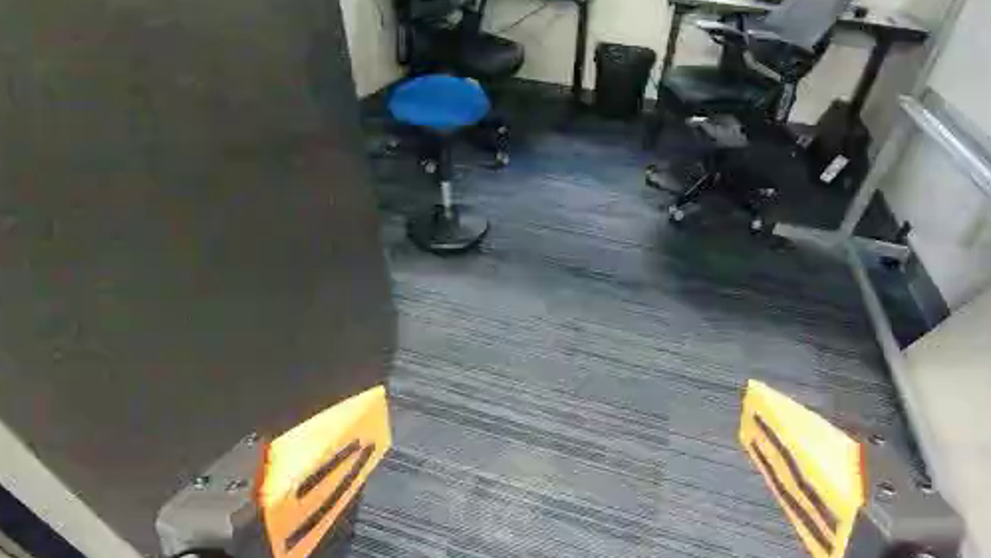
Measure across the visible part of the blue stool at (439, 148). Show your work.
Physical size ≈ 60.2 cm
Edge pixels: (439, 76), (439, 253)
Size in the image = 253 − 76 = 177 px
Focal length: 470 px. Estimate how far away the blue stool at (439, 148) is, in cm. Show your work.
Distance from the camera = focal length × physical size ÷ size in the image = 470 × 60.2 ÷ 177 = 159.9 cm
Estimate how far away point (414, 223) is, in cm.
183.3
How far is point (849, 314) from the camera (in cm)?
167.8
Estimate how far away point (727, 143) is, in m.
1.959
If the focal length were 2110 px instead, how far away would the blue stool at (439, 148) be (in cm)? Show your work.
Distance from the camera = focal length × physical size ÷ size in the image = 2110 × 60.2 ÷ 177 = 717.6 cm
